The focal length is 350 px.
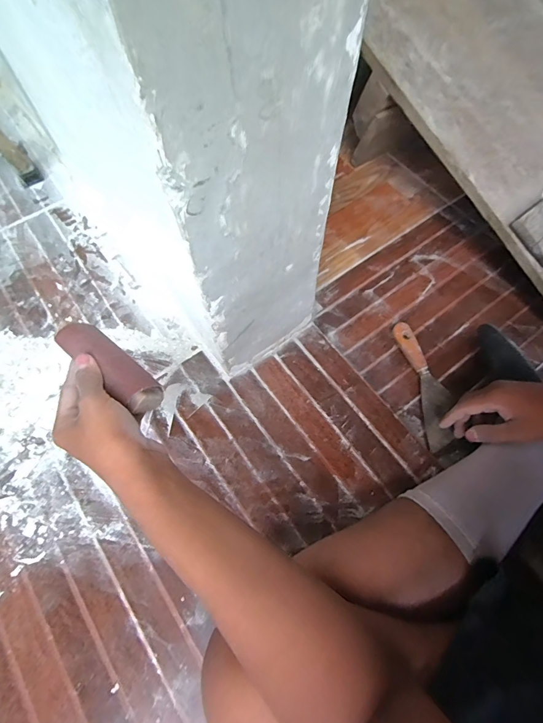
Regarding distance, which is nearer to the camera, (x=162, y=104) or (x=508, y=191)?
(x=162, y=104)

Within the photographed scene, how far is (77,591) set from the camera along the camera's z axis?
1.328 feet

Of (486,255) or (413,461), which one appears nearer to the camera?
(413,461)

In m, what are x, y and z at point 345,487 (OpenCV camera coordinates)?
(0.094, 0.161, 0.448)

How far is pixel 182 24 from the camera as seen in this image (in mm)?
154

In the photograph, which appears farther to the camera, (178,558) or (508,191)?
(508,191)

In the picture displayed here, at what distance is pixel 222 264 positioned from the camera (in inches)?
11.80

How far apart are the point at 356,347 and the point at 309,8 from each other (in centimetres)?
42.8

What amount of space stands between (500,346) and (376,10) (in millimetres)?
562

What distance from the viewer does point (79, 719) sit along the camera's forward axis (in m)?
0.361

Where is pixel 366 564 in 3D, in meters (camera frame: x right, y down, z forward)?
(0.091, 0.195, 0.337)

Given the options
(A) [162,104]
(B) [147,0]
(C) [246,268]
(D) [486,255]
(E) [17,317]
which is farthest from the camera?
(D) [486,255]

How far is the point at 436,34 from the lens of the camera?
583 millimetres

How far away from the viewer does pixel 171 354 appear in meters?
0.521

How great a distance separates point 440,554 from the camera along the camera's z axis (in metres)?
0.342

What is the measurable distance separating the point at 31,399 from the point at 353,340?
0.483m

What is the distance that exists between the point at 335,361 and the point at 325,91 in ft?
1.124

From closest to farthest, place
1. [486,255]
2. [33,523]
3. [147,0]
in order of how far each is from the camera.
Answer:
[147,0]
[33,523]
[486,255]

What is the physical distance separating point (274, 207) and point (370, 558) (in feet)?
1.105

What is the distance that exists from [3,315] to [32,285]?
0.063m

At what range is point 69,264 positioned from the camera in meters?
0.585

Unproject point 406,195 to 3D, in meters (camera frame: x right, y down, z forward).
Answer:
(0.268, -0.331, 0.699)

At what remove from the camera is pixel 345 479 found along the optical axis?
0.452m
